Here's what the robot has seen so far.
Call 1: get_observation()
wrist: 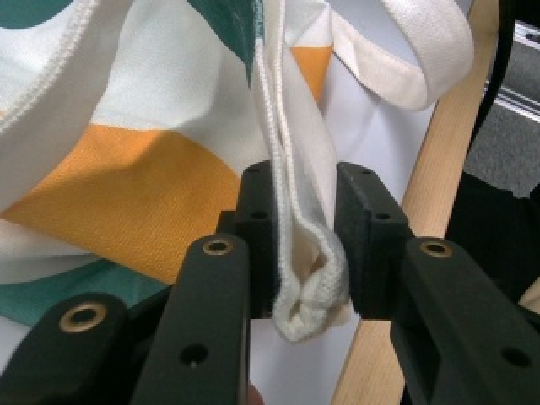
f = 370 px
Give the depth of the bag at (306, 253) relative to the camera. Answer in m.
Relative to the camera, the bag at (306, 253) sits at a depth of 0.094 metres.
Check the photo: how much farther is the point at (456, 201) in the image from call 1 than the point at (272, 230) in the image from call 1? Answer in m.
Compared with the point at (272, 230) in the image from call 1, the point at (456, 201) in the image from call 1 is farther from the lens by 0.222 metres.
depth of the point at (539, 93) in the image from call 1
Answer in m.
The point at (539, 93) in the image from call 1 sits 1.188 metres from the camera.
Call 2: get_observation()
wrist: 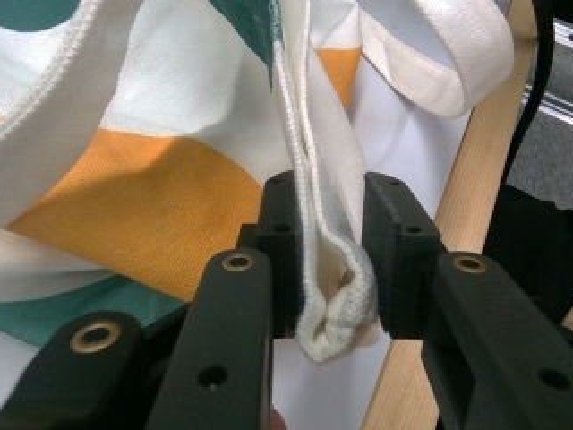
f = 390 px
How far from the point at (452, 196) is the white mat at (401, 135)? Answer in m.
The estimated distance from the point at (452, 196) to the white mat at (401, 135) is 0.042 metres.
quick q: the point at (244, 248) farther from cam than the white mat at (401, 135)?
No.
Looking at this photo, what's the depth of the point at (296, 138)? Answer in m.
From where the picture was taken, the point at (296, 138) is about 0.099 metres away.
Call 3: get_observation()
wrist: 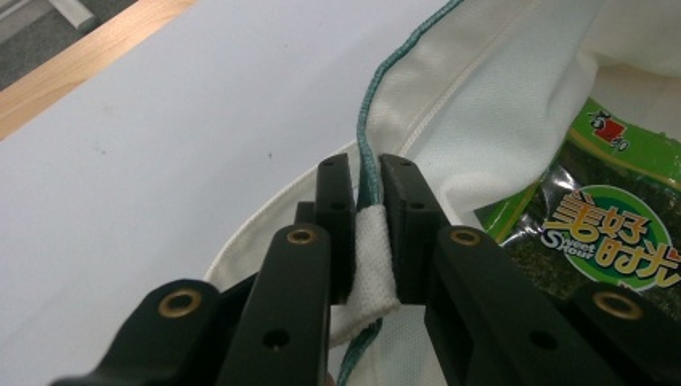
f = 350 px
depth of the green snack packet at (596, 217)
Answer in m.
The scene depth at the green snack packet at (596, 217) is 0.166 metres.
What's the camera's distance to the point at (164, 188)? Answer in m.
The point at (164, 188) lies at roughly 0.199 metres from the camera.
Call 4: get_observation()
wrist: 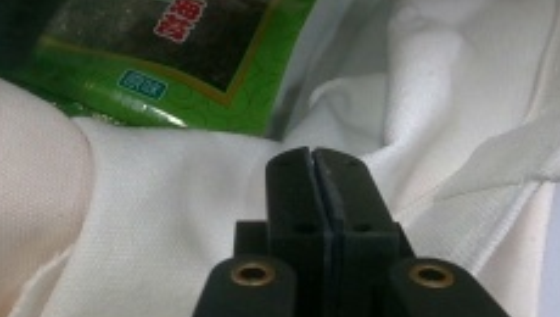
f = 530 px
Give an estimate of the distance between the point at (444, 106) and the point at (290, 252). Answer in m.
Measured point to point, the point at (444, 106) and the point at (290, 252) are 0.084 metres apart.
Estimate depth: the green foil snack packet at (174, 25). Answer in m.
The distance from the camera to the green foil snack packet at (174, 25) comes out to 0.168 metres.
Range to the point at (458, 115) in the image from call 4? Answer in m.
The scene depth at the point at (458, 115) in the image from call 4 is 0.152 metres.
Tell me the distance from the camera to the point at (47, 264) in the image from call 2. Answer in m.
In camera coordinates, the point at (47, 264) in the image from call 2 has a depth of 0.121 metres.
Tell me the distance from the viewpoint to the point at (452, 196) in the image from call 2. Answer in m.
From where the picture was taken, the point at (452, 196) in the image from call 2 is about 0.197 metres away.
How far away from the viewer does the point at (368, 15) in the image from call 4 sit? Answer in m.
Along the camera's viewing axis, the point at (368, 15) in the image from call 4 is 0.198 metres out.
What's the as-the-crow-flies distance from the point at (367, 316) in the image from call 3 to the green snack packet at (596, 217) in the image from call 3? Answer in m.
In the real scene, the point at (367, 316) in the image from call 3 and the green snack packet at (596, 217) in the image from call 3 are separated by 0.144 metres, point to point.
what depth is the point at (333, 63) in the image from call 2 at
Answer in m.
The estimated depth of the point at (333, 63) in the image from call 2 from the camera is 0.197 metres.
